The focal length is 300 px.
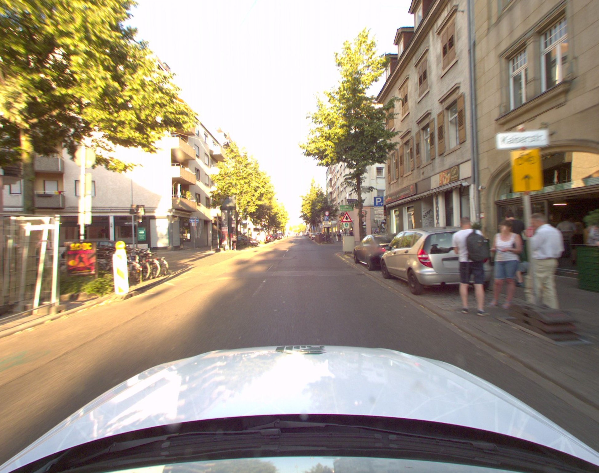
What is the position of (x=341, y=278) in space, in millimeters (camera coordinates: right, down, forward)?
(1426, 1417, 10271)

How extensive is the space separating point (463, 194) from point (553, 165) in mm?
3224

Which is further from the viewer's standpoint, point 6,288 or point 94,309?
point 6,288

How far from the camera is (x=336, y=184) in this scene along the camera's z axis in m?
55.8

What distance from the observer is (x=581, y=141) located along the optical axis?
7649mm

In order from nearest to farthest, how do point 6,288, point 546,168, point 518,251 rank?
point 518,251 < point 6,288 < point 546,168

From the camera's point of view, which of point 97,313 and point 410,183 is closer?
point 97,313

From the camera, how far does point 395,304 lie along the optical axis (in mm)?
6539

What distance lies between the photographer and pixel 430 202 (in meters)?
17.3

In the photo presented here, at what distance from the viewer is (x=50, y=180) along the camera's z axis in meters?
25.2

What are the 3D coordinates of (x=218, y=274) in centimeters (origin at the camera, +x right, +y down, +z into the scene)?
(-322, 147, 1177)

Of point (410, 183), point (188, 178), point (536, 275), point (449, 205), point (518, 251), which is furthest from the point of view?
point (188, 178)

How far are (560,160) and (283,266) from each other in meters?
11.9

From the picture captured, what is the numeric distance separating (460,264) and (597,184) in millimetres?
5207

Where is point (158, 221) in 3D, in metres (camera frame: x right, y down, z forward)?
(-13.24, -1.35, 27.88)

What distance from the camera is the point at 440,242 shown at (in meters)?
6.93

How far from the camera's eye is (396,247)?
28.3ft

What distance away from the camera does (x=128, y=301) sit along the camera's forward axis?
7675 millimetres

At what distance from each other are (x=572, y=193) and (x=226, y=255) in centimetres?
1883

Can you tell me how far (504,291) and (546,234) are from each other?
8.05 feet

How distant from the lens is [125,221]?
1059 inches

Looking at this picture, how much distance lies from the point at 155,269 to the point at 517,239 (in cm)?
1228

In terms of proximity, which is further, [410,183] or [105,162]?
[410,183]
